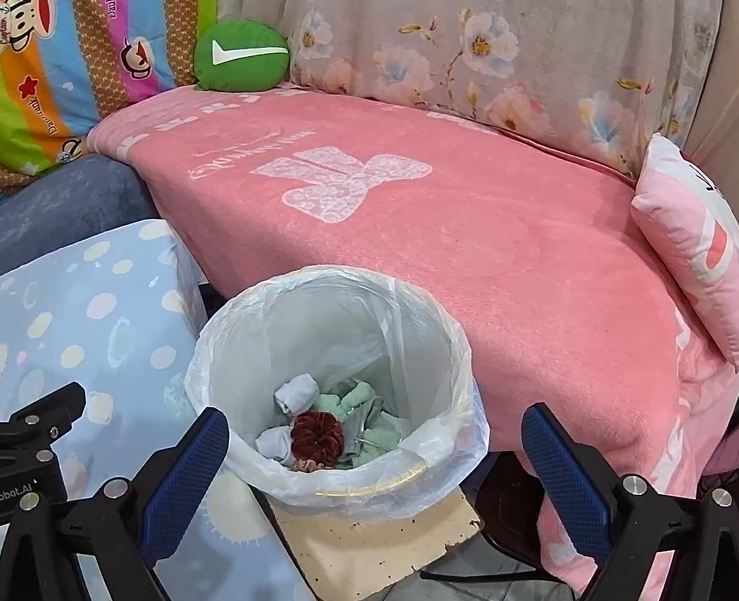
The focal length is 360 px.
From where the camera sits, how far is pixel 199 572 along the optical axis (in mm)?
186

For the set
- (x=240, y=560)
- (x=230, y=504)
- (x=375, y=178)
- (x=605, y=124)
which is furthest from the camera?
(x=605, y=124)

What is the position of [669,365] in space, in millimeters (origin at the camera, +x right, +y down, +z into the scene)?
(363, 76, 321)

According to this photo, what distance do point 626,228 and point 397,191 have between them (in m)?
0.425

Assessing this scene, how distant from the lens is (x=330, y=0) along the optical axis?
0.819 meters

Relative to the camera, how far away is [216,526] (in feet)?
0.710

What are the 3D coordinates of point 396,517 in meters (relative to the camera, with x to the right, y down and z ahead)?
(0.024, 0.197, 0.286)

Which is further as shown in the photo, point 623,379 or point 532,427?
point 623,379

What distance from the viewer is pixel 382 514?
28.6cm

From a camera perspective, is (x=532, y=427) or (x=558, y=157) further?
(x=558, y=157)

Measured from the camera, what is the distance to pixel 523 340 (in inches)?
13.26

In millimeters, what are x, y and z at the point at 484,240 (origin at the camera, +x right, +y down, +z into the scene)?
(151, -80, 458)

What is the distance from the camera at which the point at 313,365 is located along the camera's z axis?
476mm

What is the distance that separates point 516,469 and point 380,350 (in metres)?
0.344

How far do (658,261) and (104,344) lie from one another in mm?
824

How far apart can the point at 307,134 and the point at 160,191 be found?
332 millimetres

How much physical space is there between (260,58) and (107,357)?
1.151m

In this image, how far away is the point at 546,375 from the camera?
319 millimetres

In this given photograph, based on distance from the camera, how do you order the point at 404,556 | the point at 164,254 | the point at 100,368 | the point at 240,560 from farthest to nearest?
the point at 164,254
the point at 404,556
the point at 100,368
the point at 240,560

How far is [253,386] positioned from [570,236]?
1.598ft

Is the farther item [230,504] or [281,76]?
[281,76]

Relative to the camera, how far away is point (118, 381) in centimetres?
29.5

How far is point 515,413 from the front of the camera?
352 millimetres
